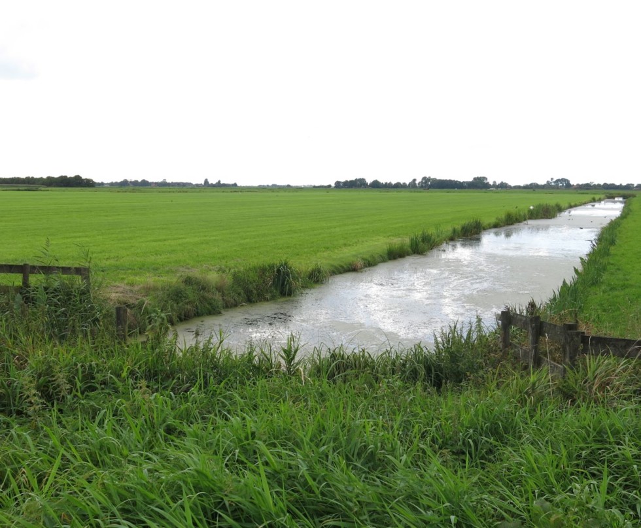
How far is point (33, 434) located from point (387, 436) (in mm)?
3596

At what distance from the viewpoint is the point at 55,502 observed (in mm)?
3646

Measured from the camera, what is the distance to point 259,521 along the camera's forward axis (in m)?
3.57

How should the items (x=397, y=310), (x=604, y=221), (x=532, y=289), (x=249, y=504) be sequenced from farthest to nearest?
(x=604, y=221) → (x=532, y=289) → (x=397, y=310) → (x=249, y=504)

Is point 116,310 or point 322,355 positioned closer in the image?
point 116,310

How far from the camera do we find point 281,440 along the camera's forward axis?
461 centimetres

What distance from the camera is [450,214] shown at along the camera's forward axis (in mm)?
58219

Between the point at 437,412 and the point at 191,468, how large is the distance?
9.96ft

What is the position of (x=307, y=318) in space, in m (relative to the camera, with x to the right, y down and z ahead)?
(-0.36, 1.49, 14.06)

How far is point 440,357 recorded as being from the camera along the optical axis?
28.3 feet

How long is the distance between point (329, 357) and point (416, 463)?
4039 mm

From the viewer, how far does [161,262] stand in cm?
2055

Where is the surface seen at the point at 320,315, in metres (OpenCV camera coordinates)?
(0.01, 1.44, 14.34)

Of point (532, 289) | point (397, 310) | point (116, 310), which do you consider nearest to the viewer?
point (116, 310)

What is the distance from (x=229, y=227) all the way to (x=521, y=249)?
762 inches

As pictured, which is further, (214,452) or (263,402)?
(263,402)

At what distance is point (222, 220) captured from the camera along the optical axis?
4284 centimetres

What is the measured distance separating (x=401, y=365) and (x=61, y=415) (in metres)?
5.15

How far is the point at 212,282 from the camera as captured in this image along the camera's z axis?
15.4 meters

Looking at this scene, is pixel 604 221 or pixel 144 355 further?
pixel 604 221

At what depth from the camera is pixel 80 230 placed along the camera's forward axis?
32938 millimetres

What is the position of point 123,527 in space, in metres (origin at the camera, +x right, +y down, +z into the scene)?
(-1.29, 1.72, 3.38)

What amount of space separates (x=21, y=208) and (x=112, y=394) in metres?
54.2
